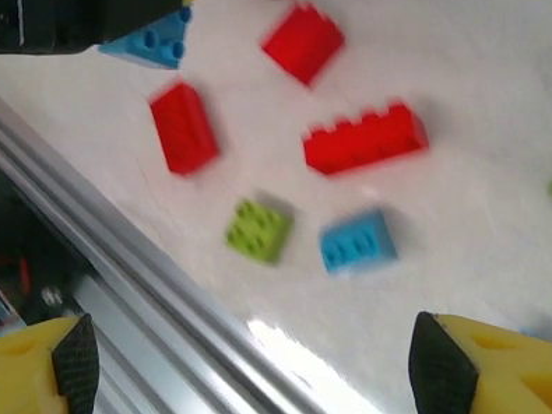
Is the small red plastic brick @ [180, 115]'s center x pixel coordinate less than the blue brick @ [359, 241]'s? yes
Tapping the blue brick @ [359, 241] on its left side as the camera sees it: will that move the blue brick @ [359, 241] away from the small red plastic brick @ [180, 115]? yes
